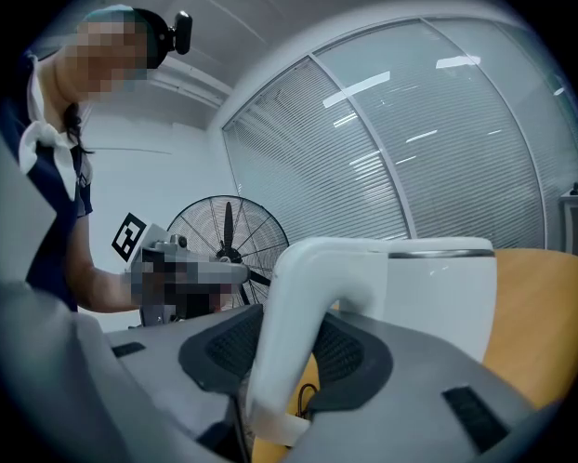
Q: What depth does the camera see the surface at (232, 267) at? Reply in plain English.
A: Looks like 6.6 in.
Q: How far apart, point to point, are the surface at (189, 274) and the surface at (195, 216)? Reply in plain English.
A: ~26.1 in
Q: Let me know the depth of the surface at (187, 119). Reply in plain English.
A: Roughly 42.3 in.
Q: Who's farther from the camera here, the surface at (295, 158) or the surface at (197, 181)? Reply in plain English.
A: The surface at (197, 181) is the more distant one.
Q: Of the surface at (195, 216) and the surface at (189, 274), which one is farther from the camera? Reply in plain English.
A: The surface at (195, 216) is further.
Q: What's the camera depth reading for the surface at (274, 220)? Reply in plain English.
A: About 33.1 in from the camera.
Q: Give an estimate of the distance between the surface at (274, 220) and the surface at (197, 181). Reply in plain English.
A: About 33.4 in apart.
